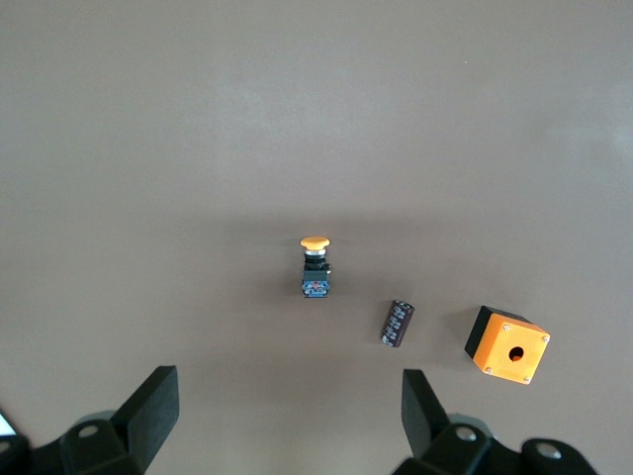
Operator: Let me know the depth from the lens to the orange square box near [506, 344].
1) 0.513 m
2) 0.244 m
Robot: 1)
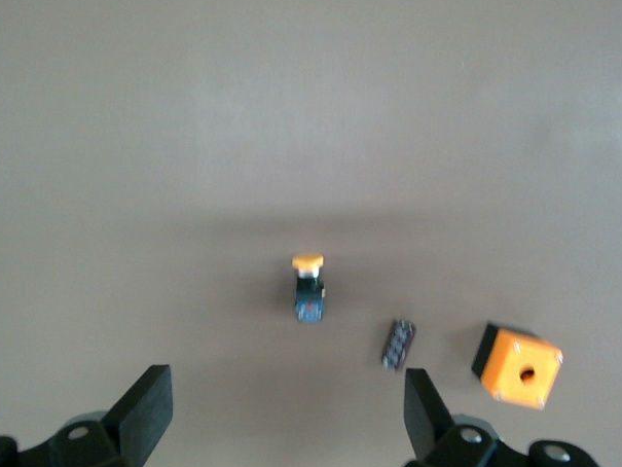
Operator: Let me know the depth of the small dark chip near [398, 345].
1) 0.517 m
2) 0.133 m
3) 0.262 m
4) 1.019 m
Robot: 1)
